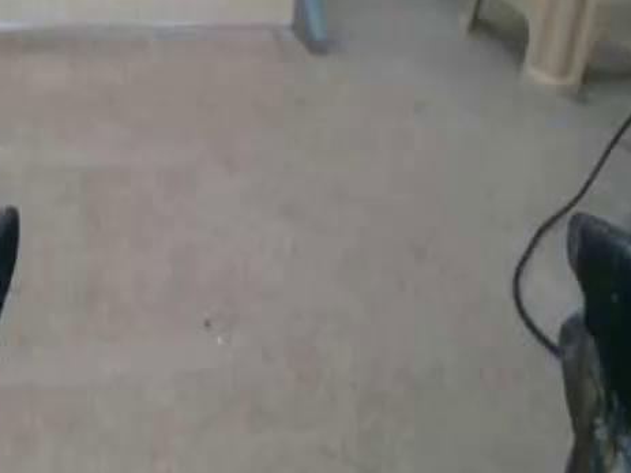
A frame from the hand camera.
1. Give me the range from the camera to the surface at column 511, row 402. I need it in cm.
~76.0 cm
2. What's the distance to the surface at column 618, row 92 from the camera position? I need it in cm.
~151.3 cm
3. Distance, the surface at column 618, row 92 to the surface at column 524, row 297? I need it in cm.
~77.0 cm
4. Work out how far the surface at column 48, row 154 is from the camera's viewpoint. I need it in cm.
~95.5 cm
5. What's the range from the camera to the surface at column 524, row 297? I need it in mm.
~903 mm
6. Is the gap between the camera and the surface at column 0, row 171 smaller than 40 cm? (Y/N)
N
